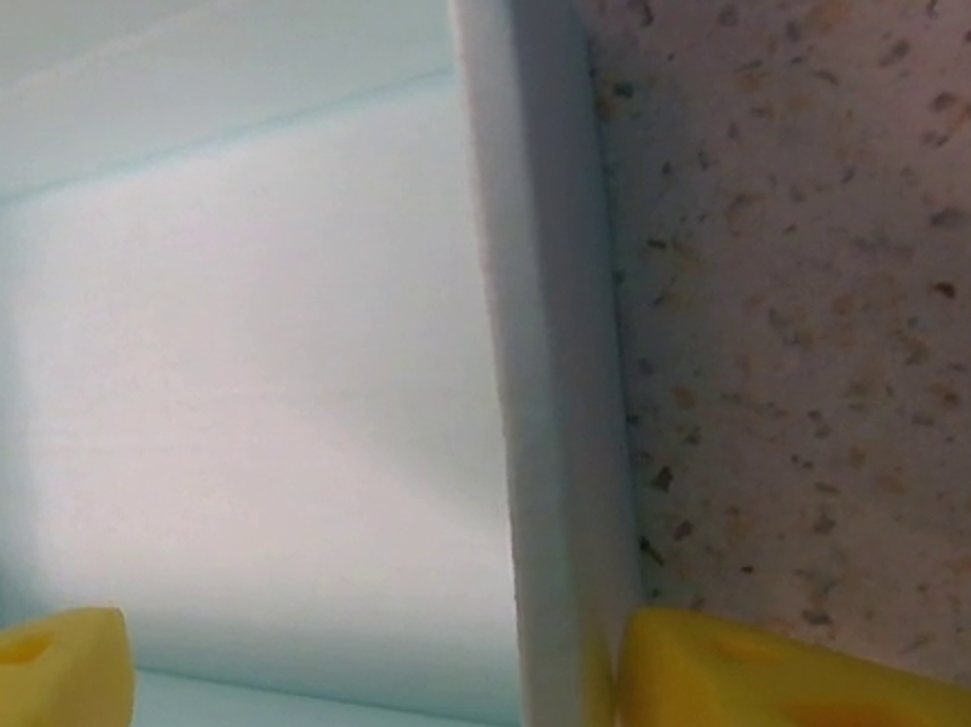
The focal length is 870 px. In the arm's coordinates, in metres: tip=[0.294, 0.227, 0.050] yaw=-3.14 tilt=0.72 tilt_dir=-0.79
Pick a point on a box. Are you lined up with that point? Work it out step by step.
Box: at (187, 280)
Going straight down, the gripper lands at: (517, 568)
Offset right in the image ≈ -0.062 m
Offset up in the image ≈ 0.045 m
Image right, in the arm's axes = (cos(yaw), sin(yaw)) = (cos(-3.14), sin(-3.14)) = (-1.000, -0.002)
Image up, in the arm's axes = (-sin(yaw), cos(yaw)) = (0.002, -1.000)
Move = offset right × image right + offset up × image up = -0.062 × (-1.000, -0.002) + 0.045 × (0.002, -1.000) = (0.062, -0.045) m
Target = tip + move = (0.294, 0.227) + (0.062, -0.045) = (0.356, 0.182) m
Distance to move = √(0.062² + (-0.045)²) = 0.077 m
Lined up (within 0.02 m)? 0.077 ≥ 0.02, so no
